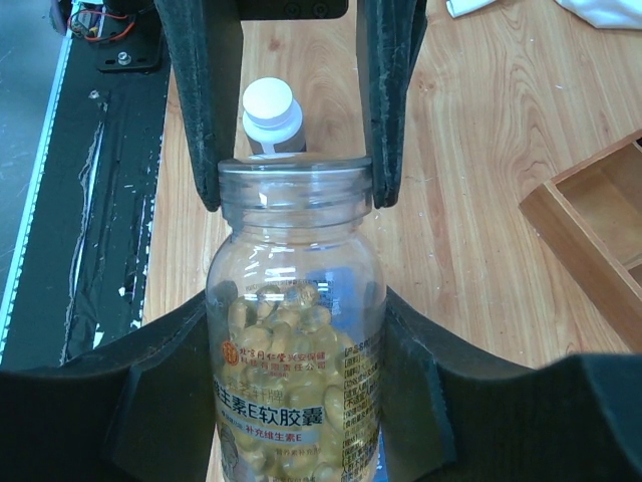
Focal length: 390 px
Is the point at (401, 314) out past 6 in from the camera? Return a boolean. False
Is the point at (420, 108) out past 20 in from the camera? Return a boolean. False
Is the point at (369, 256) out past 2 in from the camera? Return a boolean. True
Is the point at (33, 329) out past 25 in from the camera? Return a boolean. False
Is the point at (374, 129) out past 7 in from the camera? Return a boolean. False
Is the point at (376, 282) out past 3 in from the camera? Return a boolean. True
